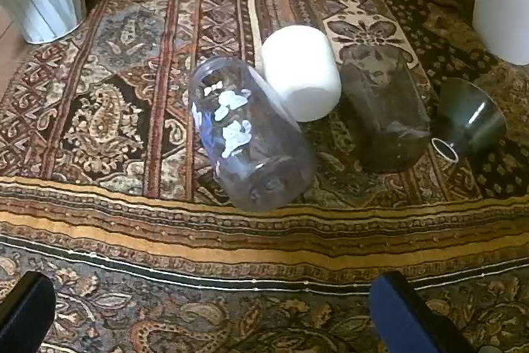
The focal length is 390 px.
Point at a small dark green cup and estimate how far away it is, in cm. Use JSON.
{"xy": [468, 122], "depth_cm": 27.4}
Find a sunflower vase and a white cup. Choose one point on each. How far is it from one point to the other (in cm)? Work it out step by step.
Sunflower vase: pixel (44, 9), depth ≈ 41.2 cm
White cup: pixel (298, 57), depth ≈ 30.8 cm
Gap in the image plane ≈ 29.4 cm
Depth gap = 41.2 − 30.8 = 10.4 cm
Straight-line distance = √(gap in the image plane² + depth gap²) = √(29.4² + 10.4²) = 31.2 cm
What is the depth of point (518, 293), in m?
0.227
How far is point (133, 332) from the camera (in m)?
0.247
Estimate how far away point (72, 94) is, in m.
0.389
